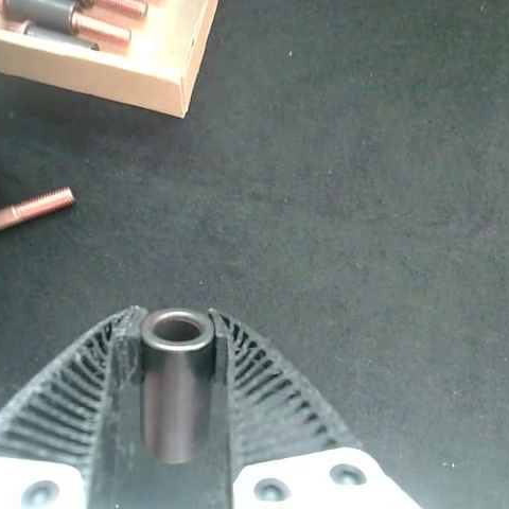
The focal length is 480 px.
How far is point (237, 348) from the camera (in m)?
0.115
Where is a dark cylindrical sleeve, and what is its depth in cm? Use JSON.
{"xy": [175, 387], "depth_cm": 12.0}
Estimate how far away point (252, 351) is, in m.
0.112
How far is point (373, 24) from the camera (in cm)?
26.7
